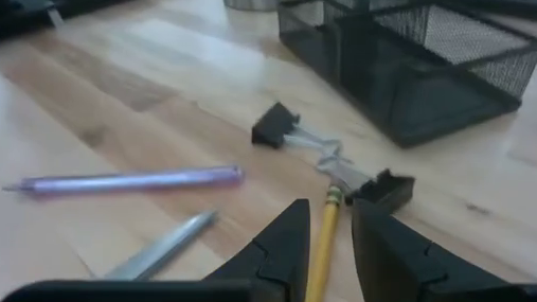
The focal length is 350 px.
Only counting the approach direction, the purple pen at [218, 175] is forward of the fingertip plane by 0.087 meters.
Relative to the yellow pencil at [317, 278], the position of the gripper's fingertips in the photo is higher.
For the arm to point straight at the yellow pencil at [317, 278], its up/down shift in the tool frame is 0.050 meters down.
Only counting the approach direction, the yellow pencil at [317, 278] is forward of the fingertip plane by 0.028 meters.
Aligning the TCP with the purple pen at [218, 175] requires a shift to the left.
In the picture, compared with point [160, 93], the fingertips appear lower.
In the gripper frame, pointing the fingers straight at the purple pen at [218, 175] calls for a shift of 0.057 meters left and 0.027 meters down.
